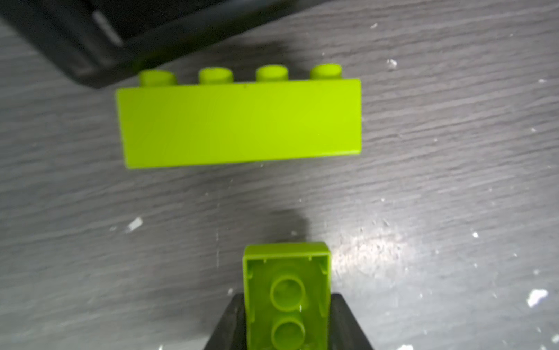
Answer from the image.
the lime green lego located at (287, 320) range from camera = 0.085 m
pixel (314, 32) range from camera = 0.089 m
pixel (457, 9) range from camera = 0.091 m
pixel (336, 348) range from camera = 0.075 m
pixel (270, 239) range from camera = 0.099 m
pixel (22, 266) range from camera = 0.095 m
